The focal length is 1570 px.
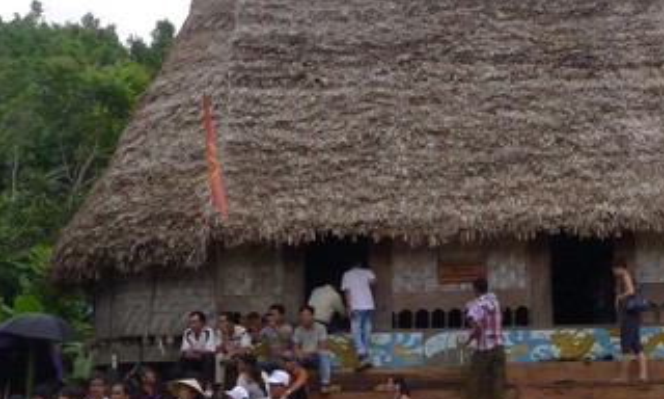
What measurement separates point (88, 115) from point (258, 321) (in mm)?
15139

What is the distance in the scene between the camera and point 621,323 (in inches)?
594

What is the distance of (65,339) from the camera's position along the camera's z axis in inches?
651

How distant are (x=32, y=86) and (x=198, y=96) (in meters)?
16.8

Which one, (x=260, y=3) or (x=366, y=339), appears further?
(x=260, y=3)

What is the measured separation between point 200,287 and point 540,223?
396 centimetres

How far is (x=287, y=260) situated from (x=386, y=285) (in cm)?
116

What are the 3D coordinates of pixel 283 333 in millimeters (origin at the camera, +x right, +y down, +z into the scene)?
(-481, 1328, 15691)

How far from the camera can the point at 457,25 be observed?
19549mm

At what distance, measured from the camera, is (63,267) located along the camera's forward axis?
1829 cm

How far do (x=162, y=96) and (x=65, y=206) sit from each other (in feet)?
30.3

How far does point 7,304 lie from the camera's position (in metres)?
26.1

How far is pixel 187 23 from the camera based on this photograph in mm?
20811

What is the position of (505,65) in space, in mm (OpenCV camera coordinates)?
(2088, -1616, 18871)

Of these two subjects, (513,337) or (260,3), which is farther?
(260,3)

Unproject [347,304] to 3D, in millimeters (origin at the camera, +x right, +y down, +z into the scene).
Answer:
(169, 1130, 16996)

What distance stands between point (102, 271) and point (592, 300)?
6.22 m

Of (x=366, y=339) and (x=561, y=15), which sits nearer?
(x=366, y=339)

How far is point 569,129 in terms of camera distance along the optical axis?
17.7 meters

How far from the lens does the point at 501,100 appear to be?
60.0ft

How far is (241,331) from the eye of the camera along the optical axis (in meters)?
15.7
